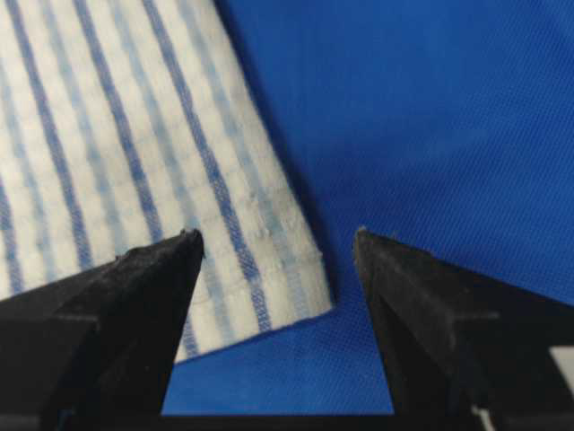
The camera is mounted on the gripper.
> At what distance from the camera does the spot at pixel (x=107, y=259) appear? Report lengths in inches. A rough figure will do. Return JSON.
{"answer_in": 8}
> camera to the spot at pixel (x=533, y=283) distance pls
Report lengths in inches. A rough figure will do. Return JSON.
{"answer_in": 8}
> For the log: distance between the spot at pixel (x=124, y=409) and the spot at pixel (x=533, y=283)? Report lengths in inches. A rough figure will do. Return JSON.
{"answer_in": 6}
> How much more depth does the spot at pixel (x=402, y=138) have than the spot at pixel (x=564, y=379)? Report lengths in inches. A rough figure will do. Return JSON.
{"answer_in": 5}
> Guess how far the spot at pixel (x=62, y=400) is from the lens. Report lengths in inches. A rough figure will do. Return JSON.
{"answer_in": 3}
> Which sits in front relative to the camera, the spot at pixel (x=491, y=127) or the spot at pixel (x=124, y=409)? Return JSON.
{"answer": "spot at pixel (x=124, y=409)"}
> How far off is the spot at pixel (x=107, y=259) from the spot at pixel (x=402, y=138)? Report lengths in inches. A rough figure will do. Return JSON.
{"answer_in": 4}
